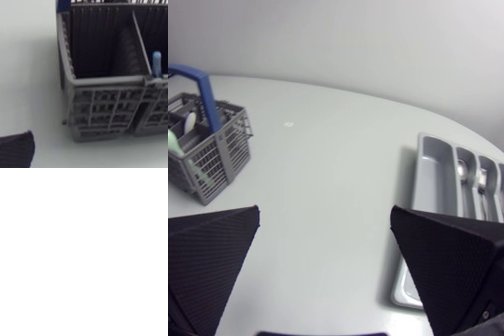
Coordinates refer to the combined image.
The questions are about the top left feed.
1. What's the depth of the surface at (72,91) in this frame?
Approximately 17.3 cm.
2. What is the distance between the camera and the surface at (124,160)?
Looks like 25.8 cm.
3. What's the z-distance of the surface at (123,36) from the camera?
Looks like 22.3 cm.
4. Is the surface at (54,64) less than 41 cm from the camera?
yes
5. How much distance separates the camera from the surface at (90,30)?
22.6 cm from the camera.
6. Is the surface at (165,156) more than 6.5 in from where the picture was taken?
yes
